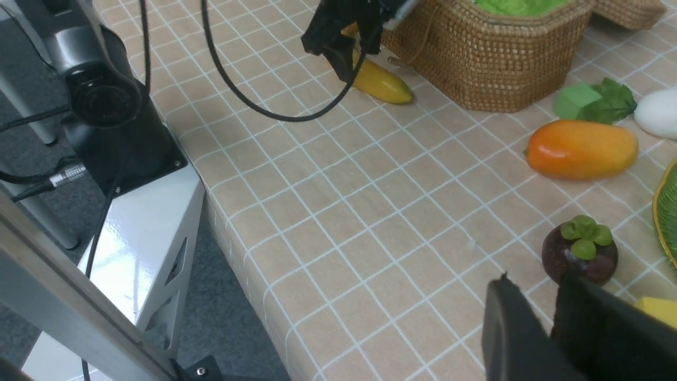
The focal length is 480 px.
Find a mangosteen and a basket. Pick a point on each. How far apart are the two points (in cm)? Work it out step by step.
Mangosteen: at (579, 250), depth ~ 41.8 cm
Basket: at (494, 59), depth ~ 53.2 cm
Gap across the image ~ 20.3 cm
Depth gap = 53.2 - 41.8 = 11.4 cm
Total distance = sqrt(gap across the image**2 + depth gap**2) = sqrt(20.3**2 + 11.4**2) = 23.3 cm
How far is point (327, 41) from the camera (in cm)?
51.9
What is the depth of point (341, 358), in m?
0.43
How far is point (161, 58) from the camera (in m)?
0.70
